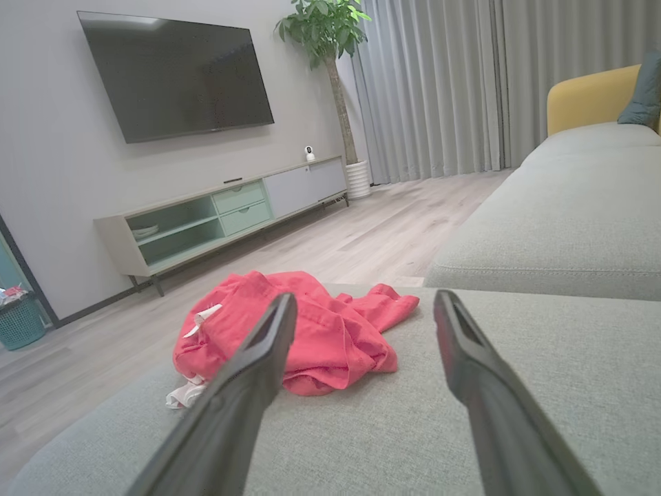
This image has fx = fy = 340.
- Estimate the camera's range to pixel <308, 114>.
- 137.8 inches
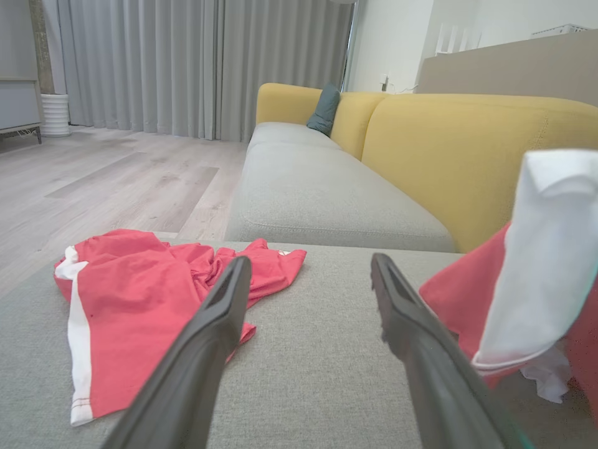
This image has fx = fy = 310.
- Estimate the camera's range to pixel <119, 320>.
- 11.1 inches
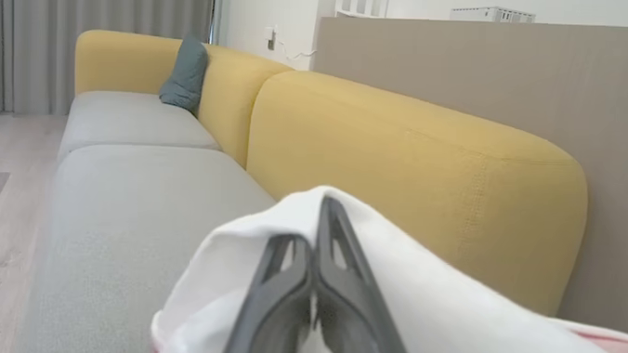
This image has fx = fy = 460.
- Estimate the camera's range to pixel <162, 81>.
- 103.3 inches
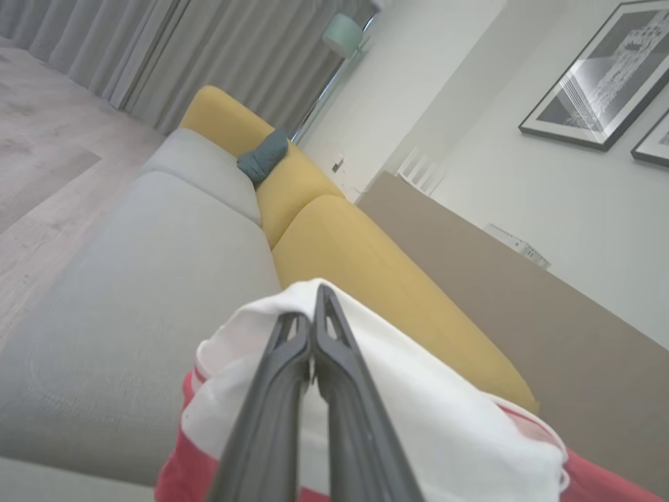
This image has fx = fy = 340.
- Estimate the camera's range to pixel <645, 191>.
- 41.8 inches
